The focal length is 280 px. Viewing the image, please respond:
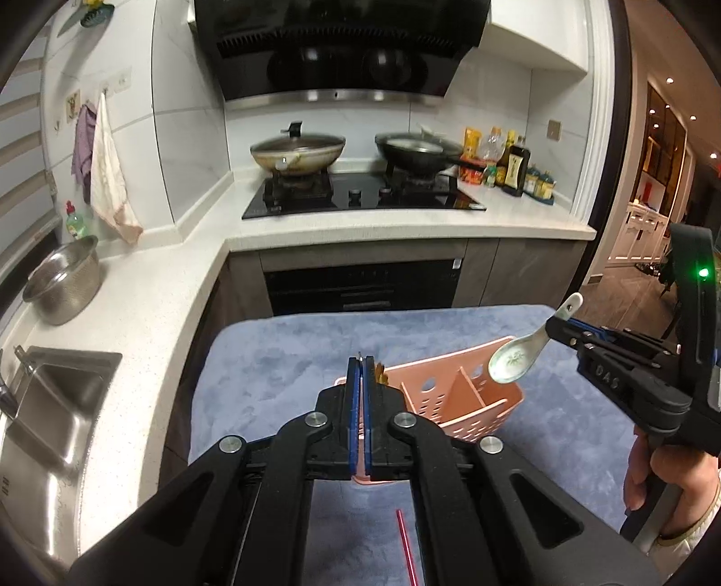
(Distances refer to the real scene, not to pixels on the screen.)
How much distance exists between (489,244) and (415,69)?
0.713 meters

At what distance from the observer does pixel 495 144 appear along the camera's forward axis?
105.4 cm

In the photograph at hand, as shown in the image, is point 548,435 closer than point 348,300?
Yes

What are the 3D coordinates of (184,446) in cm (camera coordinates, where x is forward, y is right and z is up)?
(32.5, -27.9, -24.4)

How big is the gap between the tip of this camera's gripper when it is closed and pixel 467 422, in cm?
13.6

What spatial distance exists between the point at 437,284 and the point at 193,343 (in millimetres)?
703

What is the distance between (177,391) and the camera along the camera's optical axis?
1.123ft

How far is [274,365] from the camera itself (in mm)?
411

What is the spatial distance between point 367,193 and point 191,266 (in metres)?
0.588

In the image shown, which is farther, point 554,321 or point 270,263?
point 270,263

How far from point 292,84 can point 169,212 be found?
25.98 inches

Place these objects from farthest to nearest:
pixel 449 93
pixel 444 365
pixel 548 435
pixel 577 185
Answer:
pixel 449 93 → pixel 577 185 → pixel 548 435 → pixel 444 365

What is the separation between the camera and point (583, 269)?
949 mm

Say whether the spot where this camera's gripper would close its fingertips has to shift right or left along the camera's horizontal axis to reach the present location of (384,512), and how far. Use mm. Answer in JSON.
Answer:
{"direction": "right", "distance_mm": 26}

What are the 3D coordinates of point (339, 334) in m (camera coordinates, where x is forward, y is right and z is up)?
(0.466, -0.036, -0.071)

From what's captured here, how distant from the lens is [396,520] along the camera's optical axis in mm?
227

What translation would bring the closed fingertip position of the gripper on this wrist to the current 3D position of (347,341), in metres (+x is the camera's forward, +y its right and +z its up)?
(0.324, -0.022, -0.046)

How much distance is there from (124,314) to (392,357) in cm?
52.0

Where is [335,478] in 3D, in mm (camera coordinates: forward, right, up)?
(67, -7, -54)

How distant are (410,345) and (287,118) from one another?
3.360 ft

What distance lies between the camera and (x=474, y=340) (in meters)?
0.447

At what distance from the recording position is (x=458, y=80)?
0.917 metres

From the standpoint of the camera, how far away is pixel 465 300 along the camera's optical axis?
928 millimetres

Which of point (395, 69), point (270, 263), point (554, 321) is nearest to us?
point (554, 321)

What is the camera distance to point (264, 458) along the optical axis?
68mm

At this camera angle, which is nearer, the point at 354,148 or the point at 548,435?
the point at 548,435

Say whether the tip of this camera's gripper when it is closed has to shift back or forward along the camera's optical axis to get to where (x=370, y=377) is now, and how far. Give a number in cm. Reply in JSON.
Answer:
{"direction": "back", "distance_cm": 2.4}
